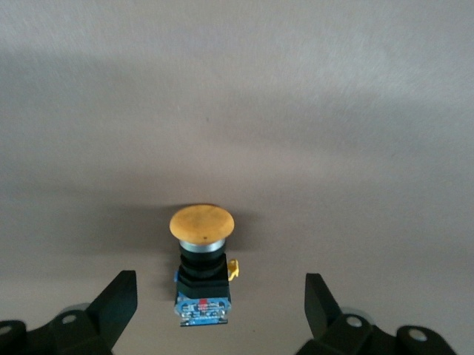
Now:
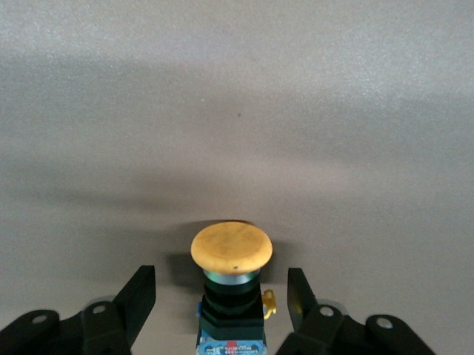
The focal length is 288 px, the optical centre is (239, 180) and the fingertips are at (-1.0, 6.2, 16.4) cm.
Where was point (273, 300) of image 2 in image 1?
[236, 266]
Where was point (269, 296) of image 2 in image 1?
[233, 264]
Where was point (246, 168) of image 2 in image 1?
[213, 162]
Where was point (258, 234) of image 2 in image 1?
[223, 214]
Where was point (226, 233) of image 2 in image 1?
[197, 213]
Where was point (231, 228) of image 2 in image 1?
[201, 210]
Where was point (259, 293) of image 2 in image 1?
[225, 260]
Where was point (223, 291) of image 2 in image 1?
[195, 258]
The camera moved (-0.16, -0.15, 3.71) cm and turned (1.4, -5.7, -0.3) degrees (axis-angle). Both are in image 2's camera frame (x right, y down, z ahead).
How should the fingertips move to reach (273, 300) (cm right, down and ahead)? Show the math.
In image 1: (236, 266)
Lens distortion: small
Without the rotation = (236, 266) rotated by (-1.4, 5.7, 0.3) degrees = (264, 274)
Disparity in y = 274 - 300 = -26 px
Pixels from centre = 274 - 180 = 94 px
Depth = (focal length · move down - pixels from centre · move ahead) / disparity = (288 · (-0.15) - 94 · 3.71) / (-26) = (-43.2 - 348.74) / (-26) = -391.94 / (-26) = 15.1 cm
Right of the camera = (x - centre x) · depth / focal length = (273 - 239) · 15.1 / 288 = 1.8 cm
Down from the camera = (y - centre y) · depth / focal length = (300 - 180) · 15.1 / 288 = 6.3 cm
Offset = (right, down, depth) - fingertips = (1.8, 6.3, 15.1) - (-1.0, 6.2, 16.4) = (2.8, 0.1, -1.3) cm
Between the fingers? maybe
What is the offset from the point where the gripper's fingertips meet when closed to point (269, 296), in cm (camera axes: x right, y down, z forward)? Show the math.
In image 1: (233, 264)
Lens distortion: small
Without the rotation = (233, 264) rotated by (-1.4, 5.7, 0.3) degrees = (261, 272)
Disparity in y = 272 - 296 = -24 px
Pixels from centre = 272 - 180 = 92 px
Depth = (focal length · move down - pixels from centre · move ahead) / disparity = (288 · (-0.15) - 92 · 3.71) / (-24) = (-43.2 - 341.32) / (-24) = -384.52 / (-24) = 16.0 cm
Right of the camera = (x - centre x) · depth / focal length = (269 - 239) · 16.0 / 288 = 1.7 cm
Down from the camera = (y - centre y) · depth / focal length = (296 - 180) · 16.0 / 288 = 6.4 cm
Offset = (right, down, depth) - fingertips = (1.7, 6.4, 16.0) - (-1.0, 6.2, 16.4) = (2.7, 0.2, -0.4) cm
Between the fingers? maybe
